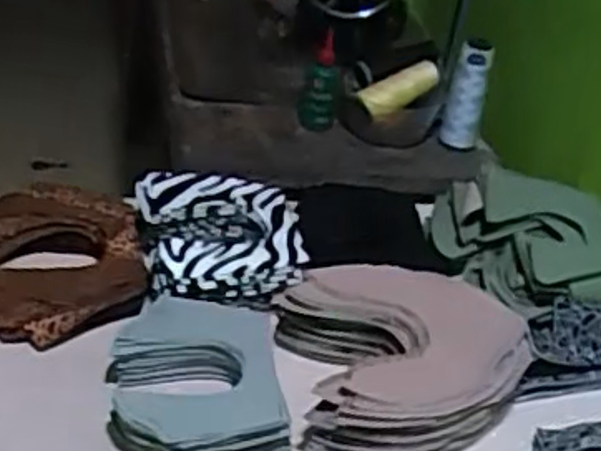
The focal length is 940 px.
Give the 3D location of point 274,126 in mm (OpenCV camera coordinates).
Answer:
(-29, -114, 1091)

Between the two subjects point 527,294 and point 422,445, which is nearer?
point 422,445

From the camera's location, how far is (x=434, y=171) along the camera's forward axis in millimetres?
1107

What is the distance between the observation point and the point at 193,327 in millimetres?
713

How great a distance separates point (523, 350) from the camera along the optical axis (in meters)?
0.713

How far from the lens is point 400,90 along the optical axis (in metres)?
1.089

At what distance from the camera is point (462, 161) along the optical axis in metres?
1.106

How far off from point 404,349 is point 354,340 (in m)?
0.049

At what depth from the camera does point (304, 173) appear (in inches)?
42.20

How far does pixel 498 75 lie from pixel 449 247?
0.322 m

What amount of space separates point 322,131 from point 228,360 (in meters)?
0.447

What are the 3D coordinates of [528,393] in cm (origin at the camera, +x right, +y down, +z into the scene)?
(18.2, 13.4, 74.1)

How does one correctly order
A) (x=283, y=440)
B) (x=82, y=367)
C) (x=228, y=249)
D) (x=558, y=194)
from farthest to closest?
(x=558, y=194) → (x=228, y=249) → (x=82, y=367) → (x=283, y=440)

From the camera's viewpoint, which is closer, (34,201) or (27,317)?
(27,317)

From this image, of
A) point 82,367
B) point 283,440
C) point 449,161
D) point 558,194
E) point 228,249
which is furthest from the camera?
point 449,161

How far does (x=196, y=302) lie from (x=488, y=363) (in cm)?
23.0

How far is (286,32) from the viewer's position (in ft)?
4.094

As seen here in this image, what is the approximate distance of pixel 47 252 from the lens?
0.818 m

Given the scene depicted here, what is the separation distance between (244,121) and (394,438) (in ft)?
1.779

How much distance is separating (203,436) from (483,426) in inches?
8.25

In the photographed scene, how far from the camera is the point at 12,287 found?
766 mm

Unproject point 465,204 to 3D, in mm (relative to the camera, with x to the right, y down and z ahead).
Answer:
(151, -19, 860)

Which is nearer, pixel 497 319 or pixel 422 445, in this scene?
pixel 422 445
